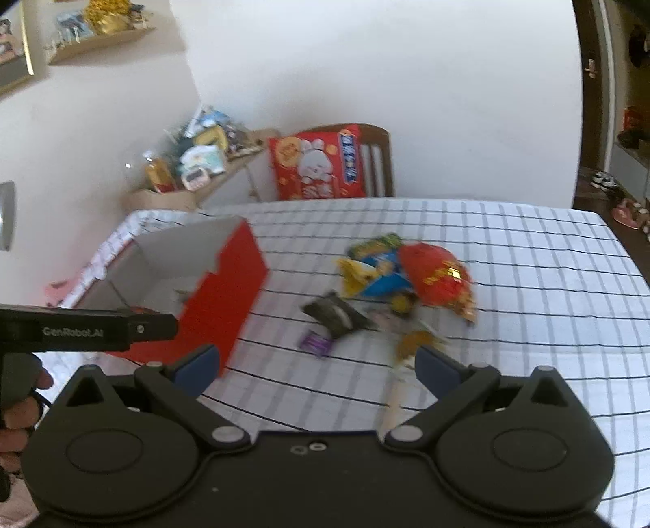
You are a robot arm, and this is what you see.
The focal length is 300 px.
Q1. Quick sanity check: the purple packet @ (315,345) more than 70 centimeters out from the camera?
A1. No.

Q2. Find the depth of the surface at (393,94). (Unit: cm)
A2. Around 94 centimeters.

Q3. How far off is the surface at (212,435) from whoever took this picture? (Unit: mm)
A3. About 55 millimeters.

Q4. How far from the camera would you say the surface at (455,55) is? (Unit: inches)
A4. It's 30 inches away.

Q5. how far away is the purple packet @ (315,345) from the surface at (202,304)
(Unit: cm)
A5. Roughly 14 centimeters in a straight line.

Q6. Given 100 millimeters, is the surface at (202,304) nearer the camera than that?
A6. No.

